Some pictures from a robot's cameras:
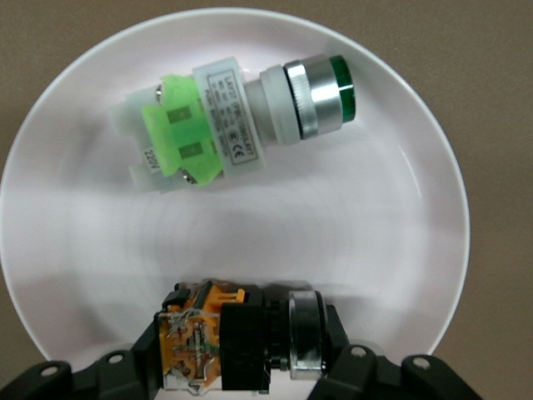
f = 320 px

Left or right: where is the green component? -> left
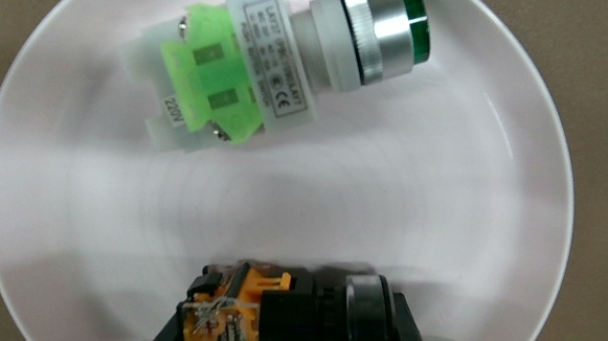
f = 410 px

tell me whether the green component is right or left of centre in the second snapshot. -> left
